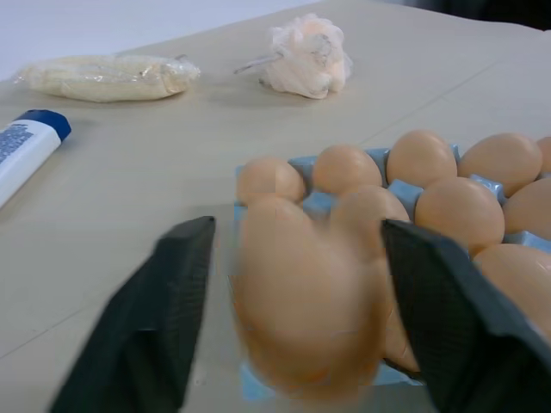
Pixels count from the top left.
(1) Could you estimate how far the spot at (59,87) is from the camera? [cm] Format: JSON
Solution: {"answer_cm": 38.3}
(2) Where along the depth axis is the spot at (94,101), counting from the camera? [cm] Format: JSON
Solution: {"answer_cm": 38.2}
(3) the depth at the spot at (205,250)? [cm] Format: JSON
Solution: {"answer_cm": 8.6}
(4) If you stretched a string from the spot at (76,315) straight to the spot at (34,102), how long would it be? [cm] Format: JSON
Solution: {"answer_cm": 31.6}
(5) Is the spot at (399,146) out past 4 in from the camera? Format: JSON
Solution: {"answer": true}
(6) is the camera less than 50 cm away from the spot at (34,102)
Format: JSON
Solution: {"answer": true}
